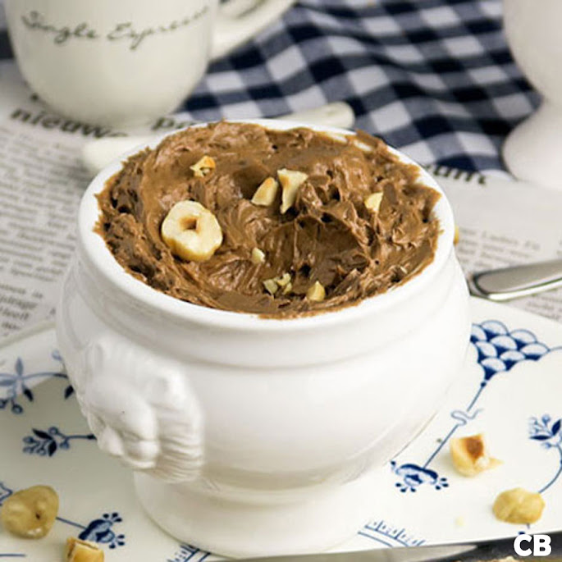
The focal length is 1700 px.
Say the depth of the spot at [523, 471]. (Unit: millimetres) -> 455 mm
Determine the distance from the lion head handle on bowl at [141, 409] to the white ceramic tureen at [257, 393]. (Unit: millimetres) -> 27 mm
what is distance of the chopped hazelnut piece at [191, 231] to the camera
(Unit: millimetres) -> 407 mm
Does the camera see the spot at [25, 447] from a shorter distance than the spot at [200, 451]? -> no
How far is the lion head handle on bowl at [141, 409] from where the picture was taken? (Unit: millimetres) -> 386 mm
What's the spatial distance between the spot at [523, 471] and the chopped hazelnut piece at [191, 231]? (Unit: millimetres) -> 117 mm
What's the range from the camera to the white ceramic tureen? (Unit: millimetres) -> 384 mm
the depth at the spot at [301, 400]? (Unit: millimetres) -> 385 mm
